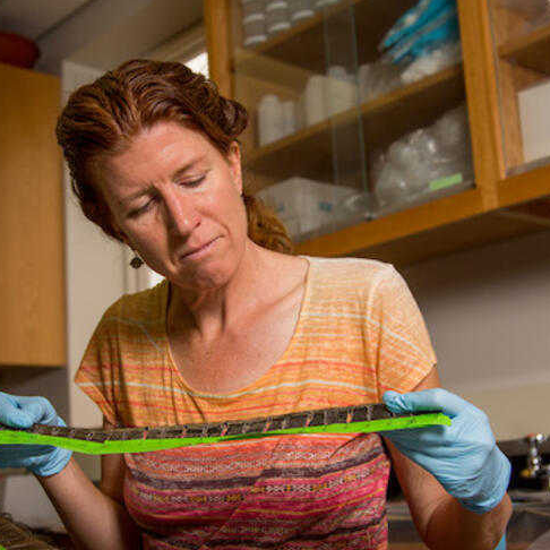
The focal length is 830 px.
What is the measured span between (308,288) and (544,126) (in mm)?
695

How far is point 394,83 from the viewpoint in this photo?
1.86 metres

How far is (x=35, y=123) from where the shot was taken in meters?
3.32

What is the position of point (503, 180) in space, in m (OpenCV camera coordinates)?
(0.43, -0.18, 1.54)

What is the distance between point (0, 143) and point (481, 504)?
2.81 meters

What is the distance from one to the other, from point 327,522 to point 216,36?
160 centimetres

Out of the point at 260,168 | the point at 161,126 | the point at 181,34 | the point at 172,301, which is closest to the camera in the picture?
the point at 161,126

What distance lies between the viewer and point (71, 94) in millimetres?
1063

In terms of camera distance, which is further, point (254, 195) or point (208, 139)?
point (254, 195)

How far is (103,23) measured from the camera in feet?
10.2

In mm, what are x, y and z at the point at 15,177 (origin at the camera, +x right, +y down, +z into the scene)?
(-1012, -381, 3234)

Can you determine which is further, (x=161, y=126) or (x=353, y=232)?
(x=353, y=232)

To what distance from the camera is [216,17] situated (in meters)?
2.27

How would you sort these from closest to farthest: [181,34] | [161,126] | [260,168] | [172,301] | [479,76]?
[161,126] → [172,301] → [479,76] → [260,168] → [181,34]

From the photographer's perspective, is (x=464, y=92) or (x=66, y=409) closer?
(x=464, y=92)

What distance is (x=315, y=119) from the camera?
203 centimetres

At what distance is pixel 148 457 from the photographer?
41.6 inches

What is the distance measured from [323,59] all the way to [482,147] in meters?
0.64

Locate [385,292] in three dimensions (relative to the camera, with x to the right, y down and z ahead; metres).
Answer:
(0.14, 0.02, 1.04)

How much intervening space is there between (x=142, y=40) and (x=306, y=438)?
2.50 metres

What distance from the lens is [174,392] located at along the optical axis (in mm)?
1107

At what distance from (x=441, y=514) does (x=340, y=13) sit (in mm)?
1402

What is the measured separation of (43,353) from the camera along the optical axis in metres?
3.20
